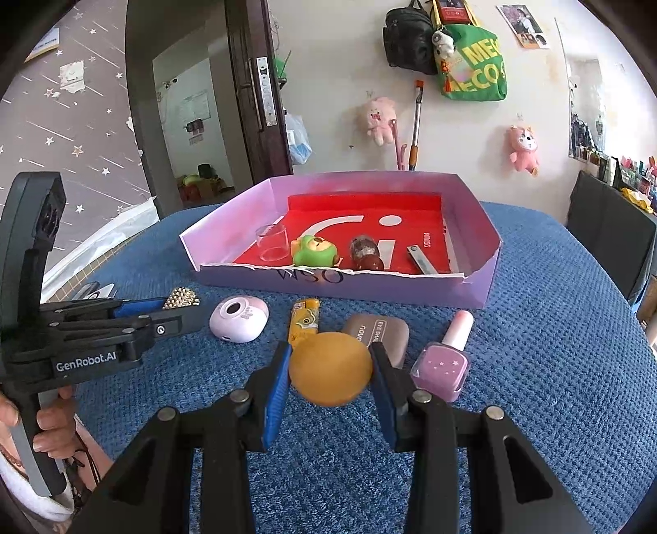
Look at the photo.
What's the camera's distance to the pink round case at (x=239, y=319) (millimeters)? A rough figure will do. Reply in plain English. In camera coordinates, the pink round case at (x=239, y=319) has a depth of 189 mm.
Distance of the orange egg-shaped sponge at (x=331, y=369) from the lens (millimeters)? A rough figure will do. Reply in plain English. The orange egg-shaped sponge at (x=331, y=369) is at a depth of 105 mm.
Depth check: is the dark red bottle at (x=366, y=253) in front of the pink nail polish bottle at (x=446, y=362) from the camera's point of view? (yes/no) No.
Give the depth of the nail clipper at (x=421, y=259) relative to the camera. Measure in millimeters. A rough figure will do. Reply in plain English. In camera coordinates, the nail clipper at (x=421, y=259) has a depth of 241 mm.
Which of the studded cylinder at (x=181, y=298) or the surface at (x=425, y=153) is the shorter distance from the camera? Reply in plain English. Comparing the studded cylinder at (x=181, y=298) and the surface at (x=425, y=153), the smaller distance from the camera belongs to the studded cylinder at (x=181, y=298).
Camera distance of the surface at (x=330, y=238) (millimeters)? A rough figure will do. Reply in plain English. In this image, the depth of the surface at (x=330, y=238) is roughly 325 mm.
Tell me how far into the scene the surface at (x=505, y=146) sits, measured from the camera. Measure in millimeters. A rough figure will do. Reply in plain English. The z-distance from the camera to the surface at (x=505, y=146) is 850 mm.
How far is it from the nail clipper at (x=421, y=259) over to the pink round case at (x=239, y=319) (millimeters)? A rough figure will do. Reply in plain English. The nail clipper at (x=421, y=259) and the pink round case at (x=239, y=319) are 180 mm apart.
